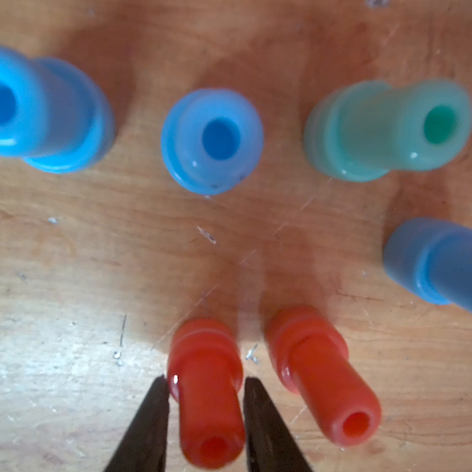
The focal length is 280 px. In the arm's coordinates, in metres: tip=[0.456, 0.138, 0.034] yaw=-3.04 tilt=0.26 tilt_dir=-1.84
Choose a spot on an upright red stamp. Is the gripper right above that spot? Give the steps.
Upright red stamp: at (208, 426)
Where the gripper would land: (209, 396)
Error right in the picture ≈ -0.002 m
Error up in the picture ≈ 0.009 m (measured in the arm's xy plane; from this camera angle, the point appears below the landing spot)
Picture right, in the arm's axes = (cos(yaw), sin(yaw)) = (cos(-3.04), sin(-3.04)) = (-0.995, -0.101)
Picture up, in the arm's axes = (-sin(yaw), cos(yaw)) = (0.101, -0.995)
Move = error right × picture right + error up × picture up = -0.002 × (-0.995, -0.101) + 0.009 × (0.101, -0.995) = (0.003, -0.009) m
Goal = tip + move = (0.456, 0.138) + (0.003, -0.009) = (0.459, 0.129) m
Distance to move = √(0.003² + (-0.009)²) = 0.009 m
Lined up (within 0.02 m)? 0.009 < 0.02, so yes
